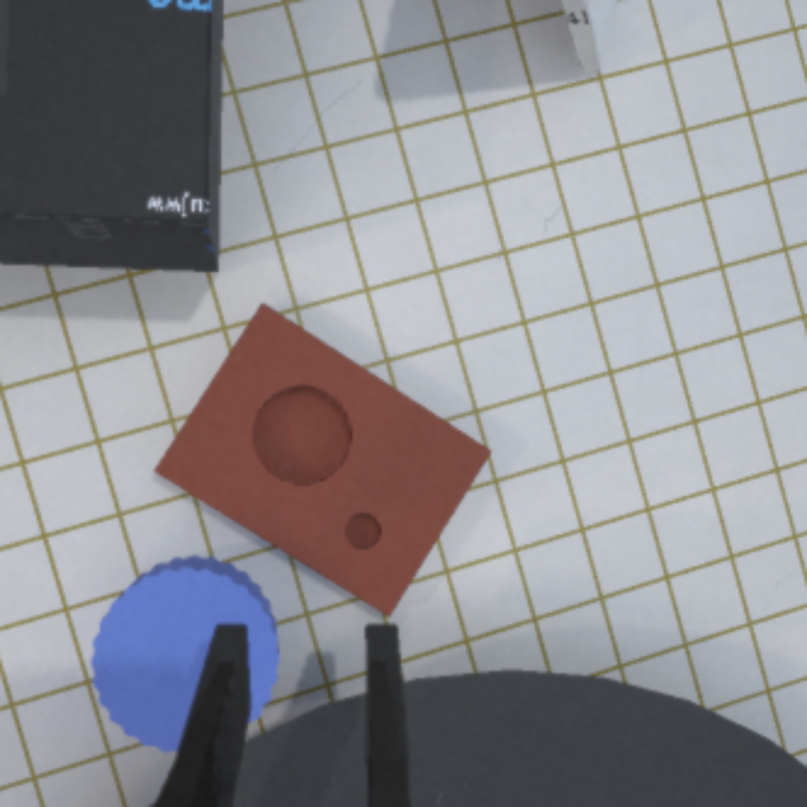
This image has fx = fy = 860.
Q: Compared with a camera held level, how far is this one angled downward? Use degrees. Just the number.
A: 80
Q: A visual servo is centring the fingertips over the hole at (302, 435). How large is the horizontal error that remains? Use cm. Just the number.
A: 4.7
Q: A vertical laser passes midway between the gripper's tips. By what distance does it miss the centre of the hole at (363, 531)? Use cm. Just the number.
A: 2.8
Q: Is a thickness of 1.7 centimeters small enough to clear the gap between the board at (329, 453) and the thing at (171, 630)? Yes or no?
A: no
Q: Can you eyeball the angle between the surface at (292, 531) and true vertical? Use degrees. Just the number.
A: 90
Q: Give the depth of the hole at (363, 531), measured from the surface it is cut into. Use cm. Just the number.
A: 0.4
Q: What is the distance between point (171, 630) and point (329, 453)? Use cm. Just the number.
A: 5.9
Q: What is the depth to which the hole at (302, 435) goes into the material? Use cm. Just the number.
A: 0.6
